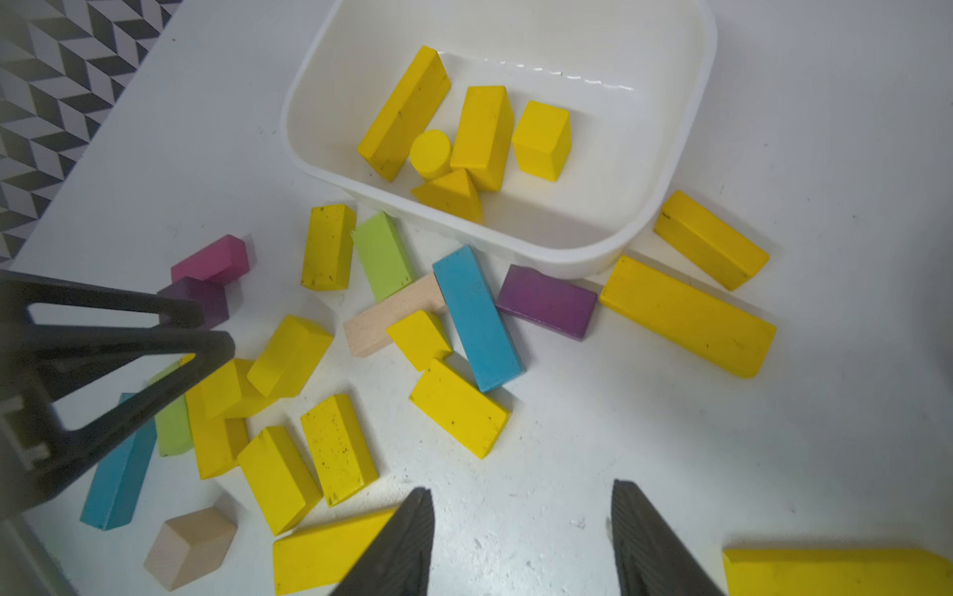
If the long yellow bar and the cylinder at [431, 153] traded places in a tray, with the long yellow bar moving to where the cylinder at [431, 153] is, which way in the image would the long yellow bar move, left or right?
left
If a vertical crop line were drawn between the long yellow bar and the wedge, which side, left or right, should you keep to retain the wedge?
left
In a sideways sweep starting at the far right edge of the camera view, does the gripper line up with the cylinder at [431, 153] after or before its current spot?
after
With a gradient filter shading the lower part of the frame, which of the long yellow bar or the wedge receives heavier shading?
the long yellow bar
